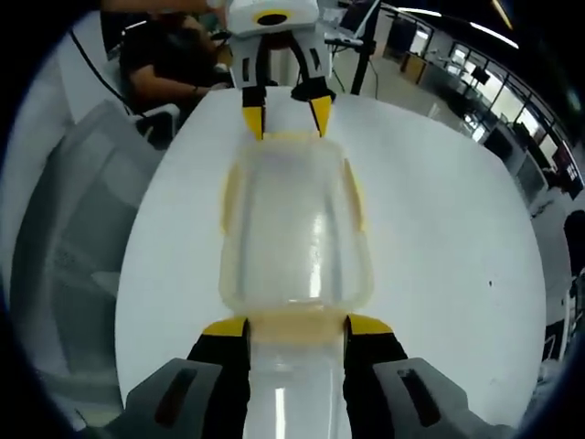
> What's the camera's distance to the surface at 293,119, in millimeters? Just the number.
330
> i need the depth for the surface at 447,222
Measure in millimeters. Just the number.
254
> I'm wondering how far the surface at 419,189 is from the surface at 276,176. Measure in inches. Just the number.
9.4
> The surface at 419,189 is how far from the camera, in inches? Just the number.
10.9
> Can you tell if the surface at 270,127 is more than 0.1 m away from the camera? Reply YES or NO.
YES
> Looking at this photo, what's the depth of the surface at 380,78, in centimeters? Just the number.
247.1
